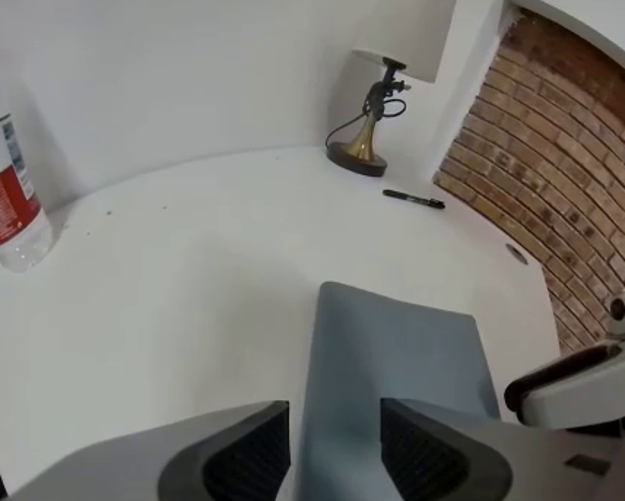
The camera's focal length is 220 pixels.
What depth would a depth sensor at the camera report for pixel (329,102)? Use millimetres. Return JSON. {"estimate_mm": 458}
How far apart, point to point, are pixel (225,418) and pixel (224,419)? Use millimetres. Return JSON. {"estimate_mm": 2}
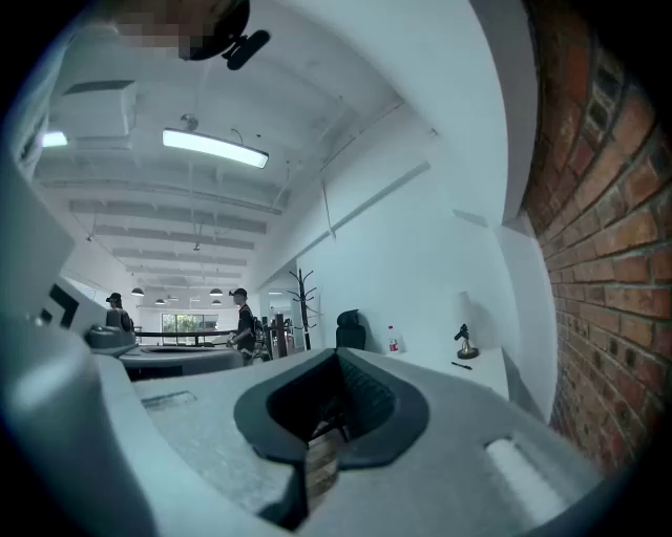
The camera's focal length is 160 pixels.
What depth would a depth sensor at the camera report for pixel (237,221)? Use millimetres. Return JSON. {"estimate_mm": 3654}
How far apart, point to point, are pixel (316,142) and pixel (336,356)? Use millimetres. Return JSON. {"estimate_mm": 2645}
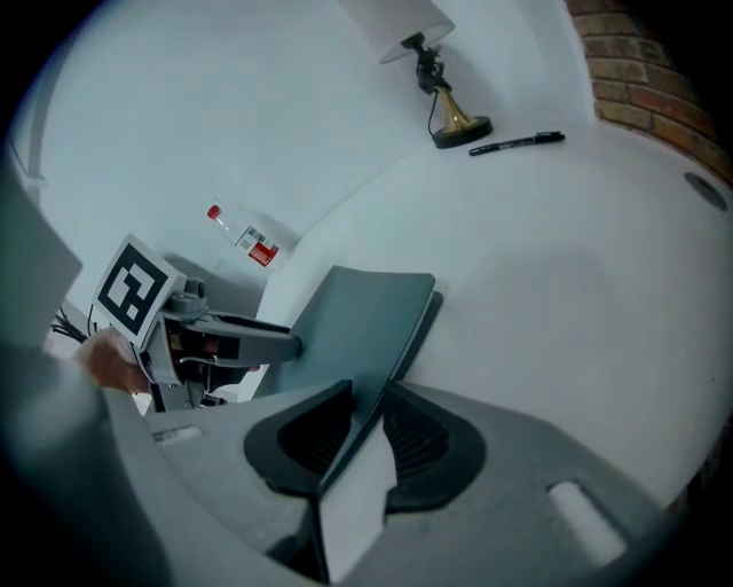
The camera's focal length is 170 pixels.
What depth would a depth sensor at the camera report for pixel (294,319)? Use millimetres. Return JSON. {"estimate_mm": 241}
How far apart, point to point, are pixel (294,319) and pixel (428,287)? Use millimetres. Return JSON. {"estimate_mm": 195}
